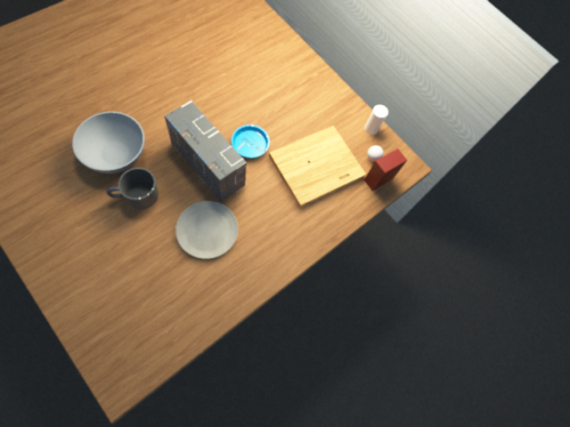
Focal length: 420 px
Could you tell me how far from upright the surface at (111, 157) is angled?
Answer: 90°
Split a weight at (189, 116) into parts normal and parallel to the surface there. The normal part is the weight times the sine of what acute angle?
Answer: 90°
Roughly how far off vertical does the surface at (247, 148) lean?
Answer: 90°
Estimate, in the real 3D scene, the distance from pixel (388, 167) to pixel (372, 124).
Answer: 18 centimeters
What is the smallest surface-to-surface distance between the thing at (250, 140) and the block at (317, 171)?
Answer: 1 centimeter
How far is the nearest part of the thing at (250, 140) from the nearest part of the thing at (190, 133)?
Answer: 4 centimeters
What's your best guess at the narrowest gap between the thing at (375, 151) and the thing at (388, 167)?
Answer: 2 centimeters
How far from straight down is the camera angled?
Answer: 23°
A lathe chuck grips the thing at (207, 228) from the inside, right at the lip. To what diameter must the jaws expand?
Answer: 15 centimeters
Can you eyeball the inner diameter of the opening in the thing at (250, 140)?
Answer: 9 centimeters
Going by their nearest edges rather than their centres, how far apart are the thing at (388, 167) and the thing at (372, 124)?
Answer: 11 centimeters
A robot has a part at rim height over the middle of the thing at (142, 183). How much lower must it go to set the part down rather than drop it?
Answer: 6 centimeters
